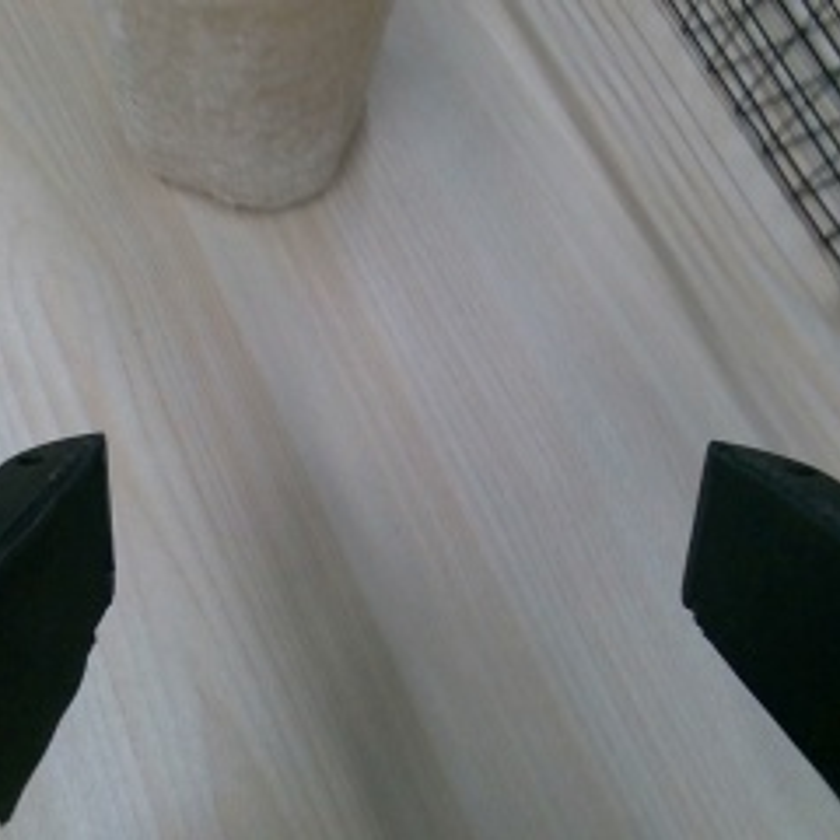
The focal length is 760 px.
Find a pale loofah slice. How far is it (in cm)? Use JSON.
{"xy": [239, 71], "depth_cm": 14.2}
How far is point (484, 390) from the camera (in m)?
0.176
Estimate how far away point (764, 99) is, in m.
0.193
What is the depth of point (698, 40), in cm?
19.7
